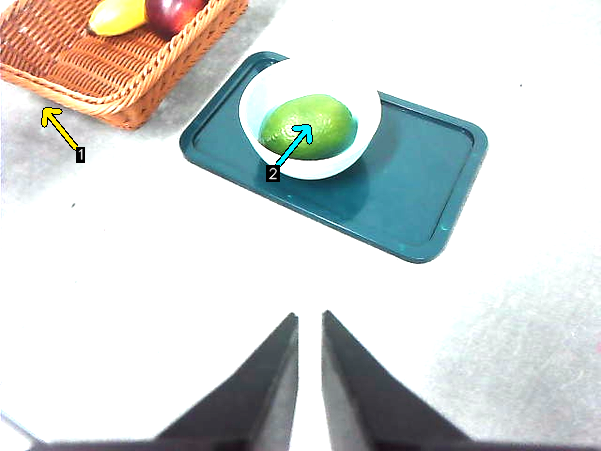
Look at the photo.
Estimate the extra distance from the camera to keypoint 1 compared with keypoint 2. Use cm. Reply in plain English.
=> Close to 8.9cm.
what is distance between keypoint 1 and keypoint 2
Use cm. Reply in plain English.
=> I'd say 29.2cm.
